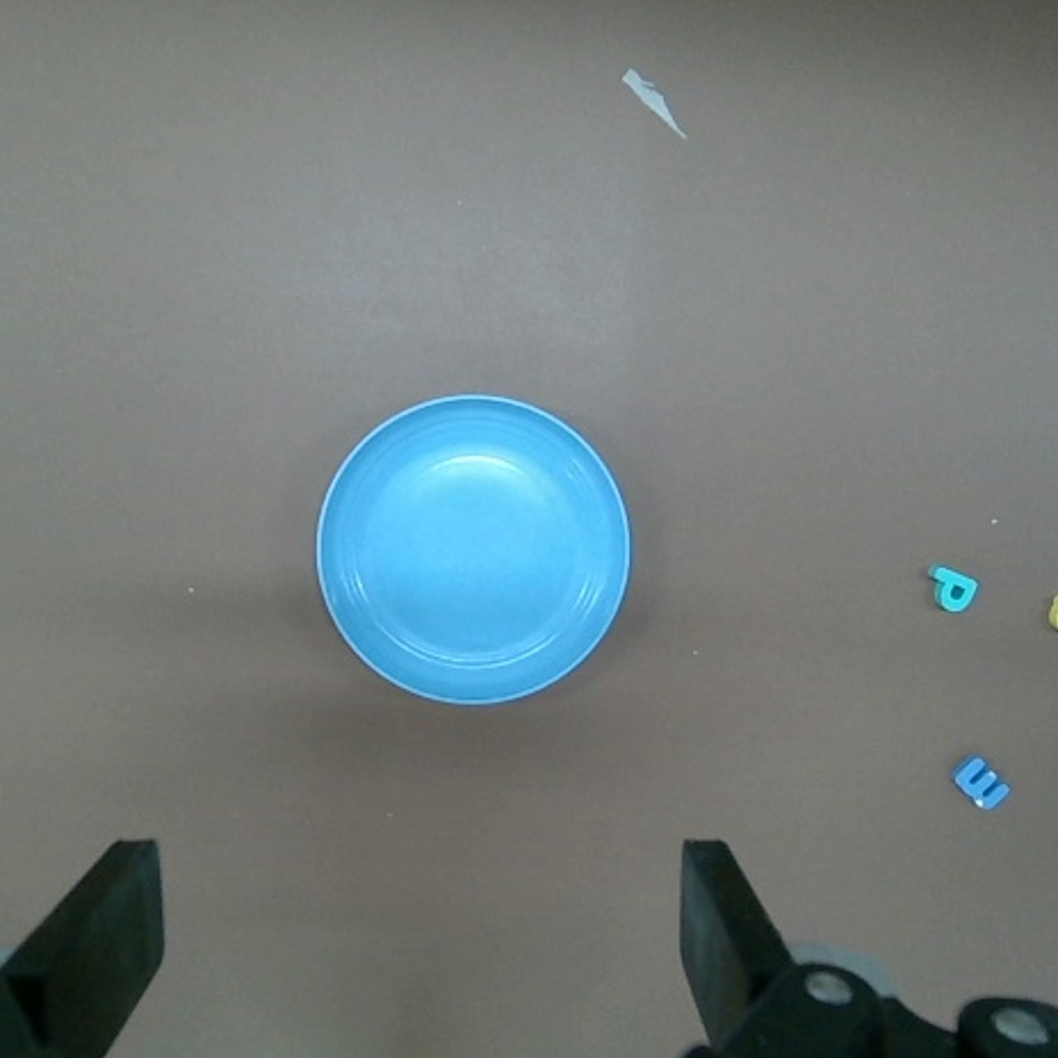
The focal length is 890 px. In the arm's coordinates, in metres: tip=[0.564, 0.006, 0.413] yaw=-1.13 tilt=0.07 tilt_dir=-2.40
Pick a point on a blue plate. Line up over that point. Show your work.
Blue plate: pixel (475, 525)
Where the gripper would land: (451, 524)
Gap right in the image ~ 0.016 m
Gap up in the image ~ -0.001 m
Image right, in the arm's axes = (cos(yaw), sin(yaw)) = (cos(-1.13), sin(-1.13)) = (0.427, -0.904)
Image up, in the arm's axes = (-sin(yaw), cos(yaw)) = (0.904, 0.427)
Move = gap right * image right + gap up * image up = 0.016 * (0.427, -0.904) + (-0.001) * (0.904, 0.427) = (0.006, -0.015) m
Target = tip + move = (0.564, 0.006) + (0.006, -0.015) = (0.570, -0.009) m
Distance to move = sqrt(0.006**2 + (-0.015)**2) = 0.016 m
Lined up before moving (within 0.02 m)? 0.016 < 0.02, so yes
